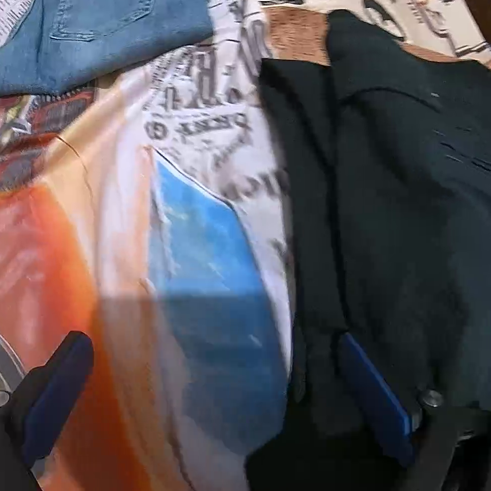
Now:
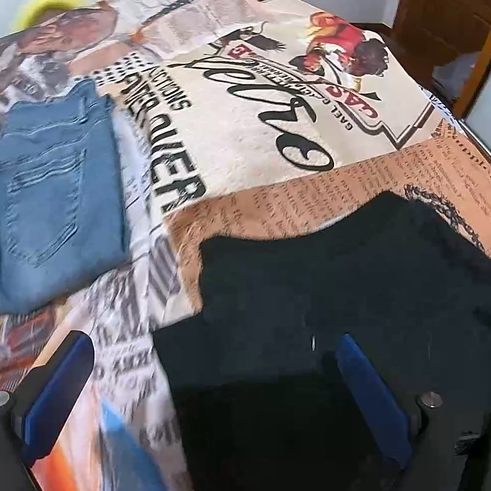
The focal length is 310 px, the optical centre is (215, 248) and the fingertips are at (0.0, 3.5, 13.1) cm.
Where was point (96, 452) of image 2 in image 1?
[144, 219]
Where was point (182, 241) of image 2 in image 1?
[275, 34]
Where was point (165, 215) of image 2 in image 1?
[264, 7]
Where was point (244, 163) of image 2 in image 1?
[336, 0]
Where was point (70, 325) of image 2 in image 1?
[126, 91]
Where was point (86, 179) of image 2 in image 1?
out of view
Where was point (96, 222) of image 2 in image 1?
[177, 6]
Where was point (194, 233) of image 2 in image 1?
[289, 31]
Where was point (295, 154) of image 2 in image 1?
[376, 16]
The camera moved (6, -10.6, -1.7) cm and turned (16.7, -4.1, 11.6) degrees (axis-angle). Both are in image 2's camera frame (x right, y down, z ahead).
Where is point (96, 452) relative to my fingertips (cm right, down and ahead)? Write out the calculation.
In image 1: (144, 219)
Lens distortion: too large to triangulate
Depth ~ 17.0 cm
Right of the camera ~ -8.3 cm
Down from the camera ~ 14.3 cm
Offset = (right, down, depth) - fingertips = (-8.3, 14.3, 17.0) - (0.0, 3.5, 13.1) = (-8.3, 10.8, 3.9) cm
Would the fingertips close on that exact spot? no
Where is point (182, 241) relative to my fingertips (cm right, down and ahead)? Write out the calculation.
In image 1: (275, 34)
Lens distortion: too large to triangulate
Depth ~ 24.9 cm
Right of the camera = (x - centre x) * depth / focal length = (182 - 215) * 24.9 / 310 = -2.7 cm
Down from the camera = (y - centre y) * depth / focal length = (241 - 248) * 24.9 / 310 = -0.6 cm
Offset = (right, down, depth) - fingertips = (-2.7, -0.6, 24.9) - (0.0, 3.5, 13.1) = (-2.7, -4.1, 11.8) cm
Would the fingertips close on that exact spot? no
